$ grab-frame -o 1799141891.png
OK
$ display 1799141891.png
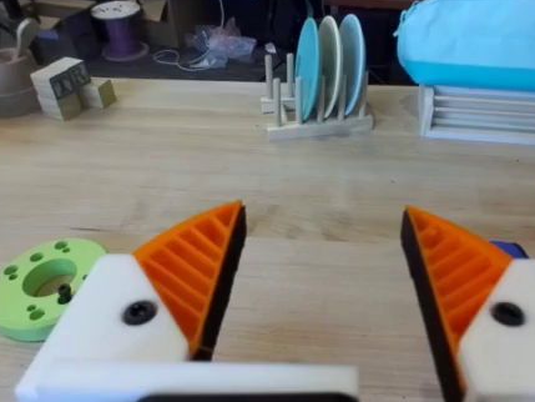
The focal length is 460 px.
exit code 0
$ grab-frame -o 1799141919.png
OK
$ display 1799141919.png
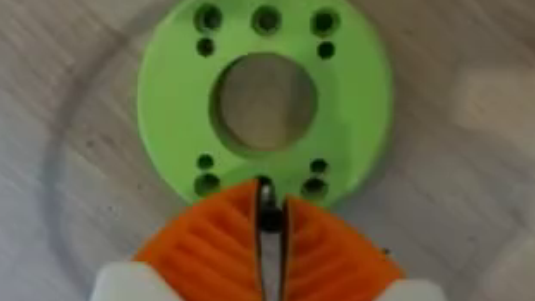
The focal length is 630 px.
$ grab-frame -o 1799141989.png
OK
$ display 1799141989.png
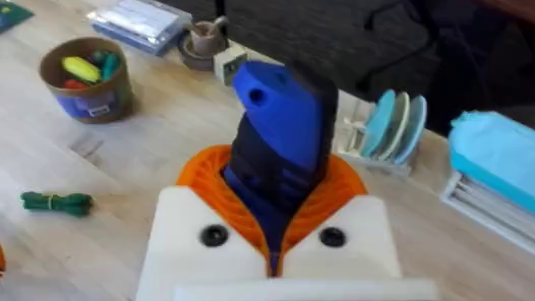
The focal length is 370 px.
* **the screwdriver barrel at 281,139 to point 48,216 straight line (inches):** 21.6
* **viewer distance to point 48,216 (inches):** 22.7
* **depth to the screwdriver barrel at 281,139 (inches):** 6.4
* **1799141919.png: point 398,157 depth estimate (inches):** 9.8
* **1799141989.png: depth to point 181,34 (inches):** 34.3
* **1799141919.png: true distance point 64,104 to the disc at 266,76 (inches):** 3.1
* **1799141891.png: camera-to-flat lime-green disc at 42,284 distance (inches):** 15.3
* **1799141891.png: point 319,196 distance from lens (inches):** 17.9
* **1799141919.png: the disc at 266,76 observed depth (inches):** 9.4
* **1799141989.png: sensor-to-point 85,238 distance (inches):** 22.0
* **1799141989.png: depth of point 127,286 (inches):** 20.4
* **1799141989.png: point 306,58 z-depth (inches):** 92.5
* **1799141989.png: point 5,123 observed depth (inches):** 27.0
